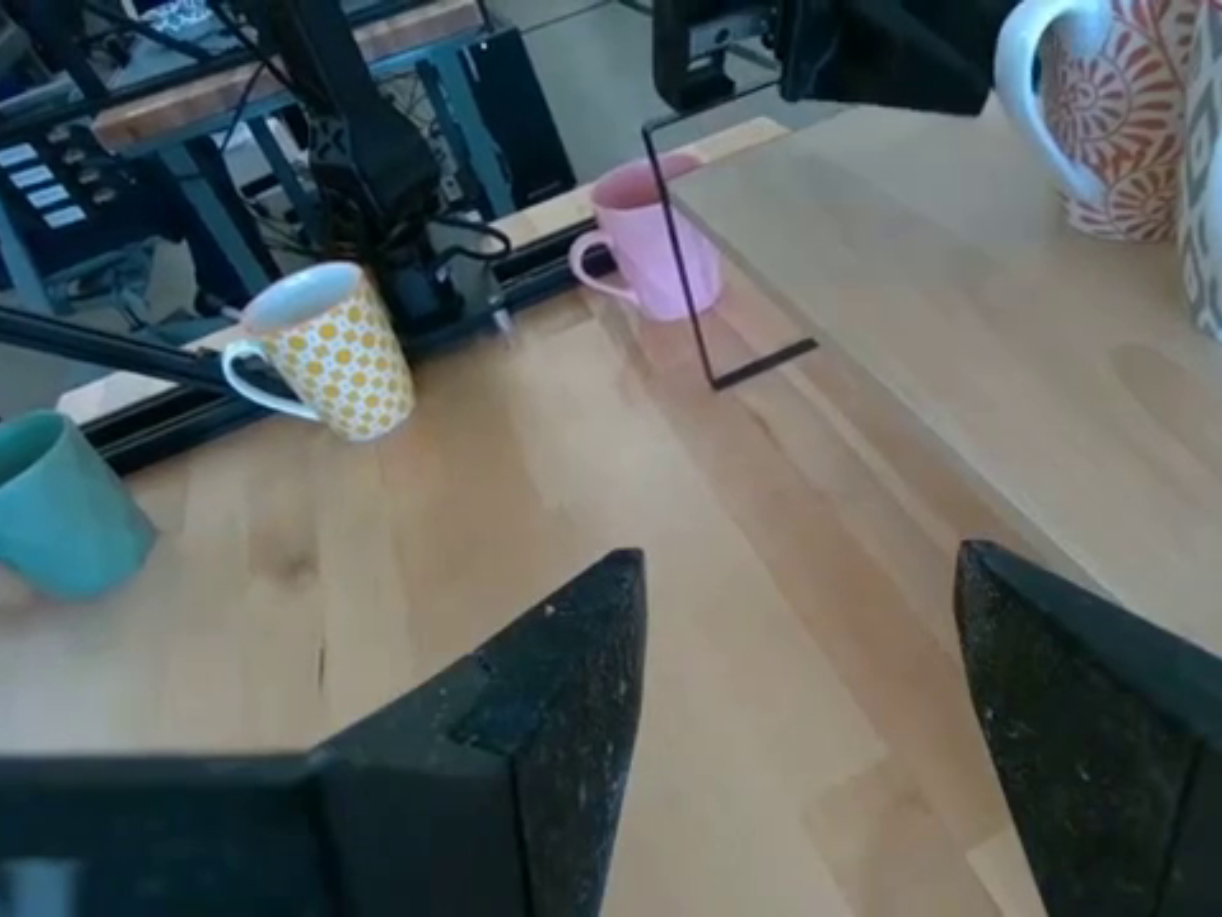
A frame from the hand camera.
Where the mug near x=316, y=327 is the reference, is the handle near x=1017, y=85 right or left of it in the photo?
A: right
B: left
Answer:
A
hey, quick one: if someone slid the handle over to the mug, would it be getting closer to the camera or farther from it?
A: closer
B: farther
Answer:
B
depth check: moving the cup to the handle, does it go closer to the camera or farther from it?
A: closer
B: farther
Answer:
A
